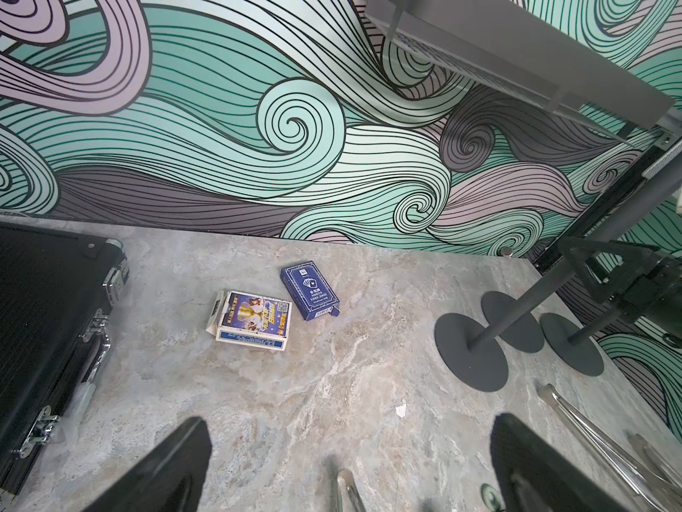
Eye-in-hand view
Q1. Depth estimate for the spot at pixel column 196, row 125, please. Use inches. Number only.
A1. 16.5

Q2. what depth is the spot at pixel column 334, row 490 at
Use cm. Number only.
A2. 31.0

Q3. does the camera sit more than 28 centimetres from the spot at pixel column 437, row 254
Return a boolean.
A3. True

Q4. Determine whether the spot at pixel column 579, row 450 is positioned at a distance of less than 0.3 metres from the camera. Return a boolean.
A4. False

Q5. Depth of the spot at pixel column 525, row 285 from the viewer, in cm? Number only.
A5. 69.4

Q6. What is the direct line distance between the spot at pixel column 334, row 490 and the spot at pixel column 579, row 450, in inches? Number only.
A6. 15.8

